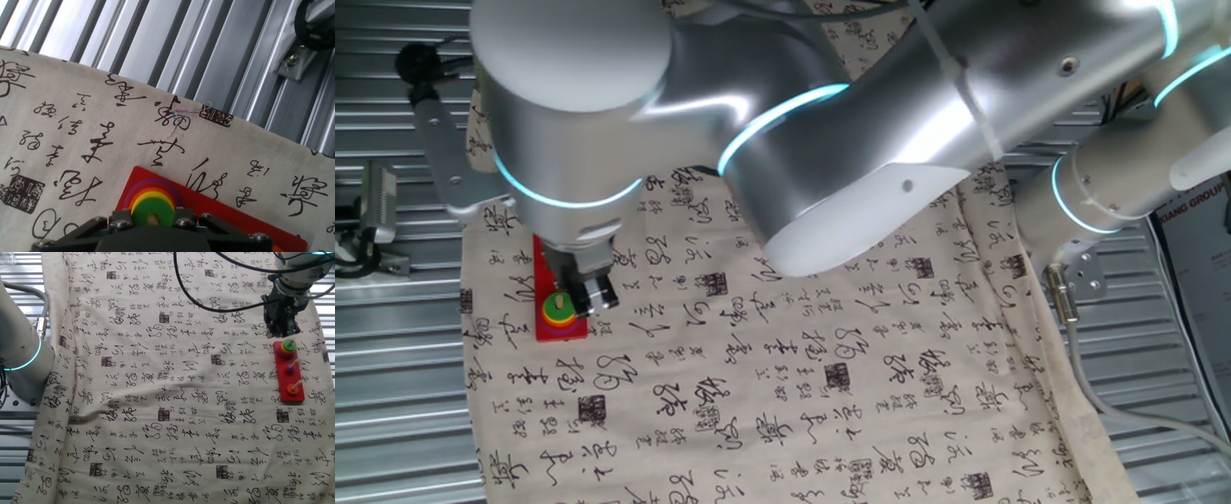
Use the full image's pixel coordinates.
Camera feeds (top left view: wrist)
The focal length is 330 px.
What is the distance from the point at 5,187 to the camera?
11.96 inches

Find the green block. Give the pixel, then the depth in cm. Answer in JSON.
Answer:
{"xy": [151, 211], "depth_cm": 26.1}

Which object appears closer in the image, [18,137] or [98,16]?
[18,137]

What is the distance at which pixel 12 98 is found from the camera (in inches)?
12.23

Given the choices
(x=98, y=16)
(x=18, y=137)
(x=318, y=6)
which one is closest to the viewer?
(x=318, y=6)

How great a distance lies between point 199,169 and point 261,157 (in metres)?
0.061

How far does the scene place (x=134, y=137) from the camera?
31.8 centimetres

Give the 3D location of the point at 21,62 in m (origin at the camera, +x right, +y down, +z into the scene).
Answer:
(-0.136, -0.059, 0.303)

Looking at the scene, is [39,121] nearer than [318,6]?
No

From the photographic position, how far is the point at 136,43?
33.0 cm

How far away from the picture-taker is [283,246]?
31.2 cm

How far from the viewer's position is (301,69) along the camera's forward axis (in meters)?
0.331

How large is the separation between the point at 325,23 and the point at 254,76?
0.264 ft

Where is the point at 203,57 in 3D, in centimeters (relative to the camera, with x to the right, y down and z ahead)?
(3.7, -6.9, 33.5)

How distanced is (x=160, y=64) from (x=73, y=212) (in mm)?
166

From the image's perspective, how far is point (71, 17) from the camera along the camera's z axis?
32.7 cm

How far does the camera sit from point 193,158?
321mm

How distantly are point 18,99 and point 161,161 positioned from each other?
14.9 cm
